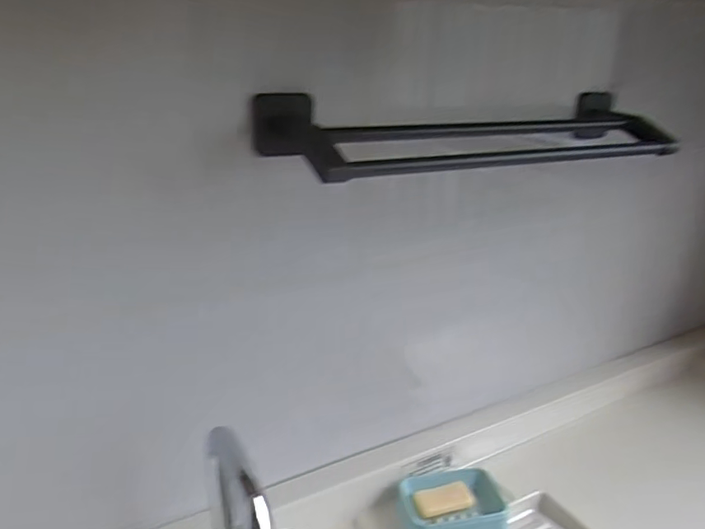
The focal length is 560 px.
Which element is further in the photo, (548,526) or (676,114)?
(676,114)

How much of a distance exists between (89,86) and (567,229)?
2.790 feet

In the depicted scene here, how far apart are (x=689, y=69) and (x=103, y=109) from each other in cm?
90.7

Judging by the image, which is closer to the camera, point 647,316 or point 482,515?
point 482,515

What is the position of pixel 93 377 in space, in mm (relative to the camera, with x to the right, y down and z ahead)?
(-313, 137, 678)

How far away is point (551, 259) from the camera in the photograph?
111.5 centimetres

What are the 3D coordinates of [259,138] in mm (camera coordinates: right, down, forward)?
(-89, -120, 537)

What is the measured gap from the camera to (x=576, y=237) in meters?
1.070

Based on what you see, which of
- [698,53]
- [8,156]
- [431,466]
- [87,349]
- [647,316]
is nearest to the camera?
[8,156]

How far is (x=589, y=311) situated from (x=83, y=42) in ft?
3.059

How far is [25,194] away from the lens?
60.8 cm

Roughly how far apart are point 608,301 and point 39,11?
3.230ft

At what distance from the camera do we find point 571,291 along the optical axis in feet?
3.584

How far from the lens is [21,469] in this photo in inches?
23.76

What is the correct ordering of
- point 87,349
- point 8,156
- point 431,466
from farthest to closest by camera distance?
point 431,466 → point 87,349 → point 8,156

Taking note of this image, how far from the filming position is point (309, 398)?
89.5 centimetres

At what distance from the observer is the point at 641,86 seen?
1.017m

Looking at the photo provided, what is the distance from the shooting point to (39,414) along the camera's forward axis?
623 mm

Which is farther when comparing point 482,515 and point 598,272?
point 598,272

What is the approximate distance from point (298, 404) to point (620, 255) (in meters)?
0.629

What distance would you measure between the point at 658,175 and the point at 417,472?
0.689 metres

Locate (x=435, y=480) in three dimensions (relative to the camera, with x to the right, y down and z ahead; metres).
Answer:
(0.109, 0.285, 0.740)

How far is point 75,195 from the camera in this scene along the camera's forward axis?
0.648m
